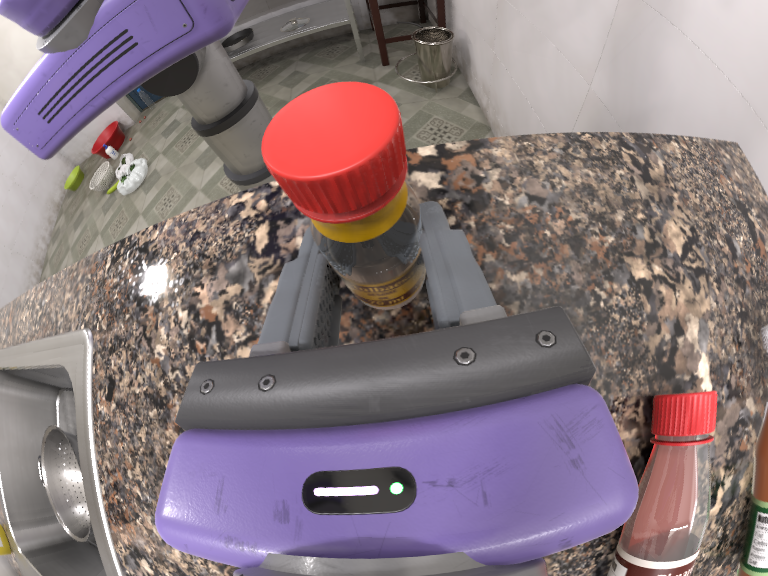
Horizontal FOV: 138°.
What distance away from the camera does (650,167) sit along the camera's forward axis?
185 mm

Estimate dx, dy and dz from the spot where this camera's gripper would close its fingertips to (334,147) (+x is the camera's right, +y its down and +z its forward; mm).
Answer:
(-8, -8, -84)

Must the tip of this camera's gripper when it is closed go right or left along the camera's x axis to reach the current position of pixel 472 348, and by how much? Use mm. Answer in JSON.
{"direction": "right", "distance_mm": 21}

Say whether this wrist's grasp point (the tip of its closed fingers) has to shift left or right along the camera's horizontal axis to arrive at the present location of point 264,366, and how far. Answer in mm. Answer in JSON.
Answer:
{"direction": "left", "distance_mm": 25}

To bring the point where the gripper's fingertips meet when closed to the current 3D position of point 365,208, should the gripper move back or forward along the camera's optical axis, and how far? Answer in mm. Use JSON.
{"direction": "back", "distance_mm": 68}

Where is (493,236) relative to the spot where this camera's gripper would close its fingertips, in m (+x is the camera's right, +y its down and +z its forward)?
(0.071, -0.008, 0.036)

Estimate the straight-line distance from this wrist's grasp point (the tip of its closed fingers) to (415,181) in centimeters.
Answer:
7.9

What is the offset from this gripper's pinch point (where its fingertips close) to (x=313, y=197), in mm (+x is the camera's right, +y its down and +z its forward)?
(-14, 2, -77)

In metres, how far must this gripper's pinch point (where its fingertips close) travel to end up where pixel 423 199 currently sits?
0.068

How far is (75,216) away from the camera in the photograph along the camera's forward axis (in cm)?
180.3

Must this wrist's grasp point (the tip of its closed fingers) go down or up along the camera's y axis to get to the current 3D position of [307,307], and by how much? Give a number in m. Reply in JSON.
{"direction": "down", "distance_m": 0.031}

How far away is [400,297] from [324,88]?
0.098 m

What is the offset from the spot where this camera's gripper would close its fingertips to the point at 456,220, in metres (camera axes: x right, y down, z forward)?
(0.049, -0.018, 0.043)

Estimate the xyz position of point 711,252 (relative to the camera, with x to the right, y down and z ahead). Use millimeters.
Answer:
(260, -28, 155)

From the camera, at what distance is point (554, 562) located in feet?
0.389

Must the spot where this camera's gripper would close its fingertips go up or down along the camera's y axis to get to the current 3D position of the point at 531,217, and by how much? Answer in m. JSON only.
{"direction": "up", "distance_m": 0.021}

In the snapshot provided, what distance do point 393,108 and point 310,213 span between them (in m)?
0.037

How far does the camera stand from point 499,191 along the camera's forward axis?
0.196 metres

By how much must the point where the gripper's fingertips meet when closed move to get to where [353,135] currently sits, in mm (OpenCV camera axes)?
(-4, -11, -83)

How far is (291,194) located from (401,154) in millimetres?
30
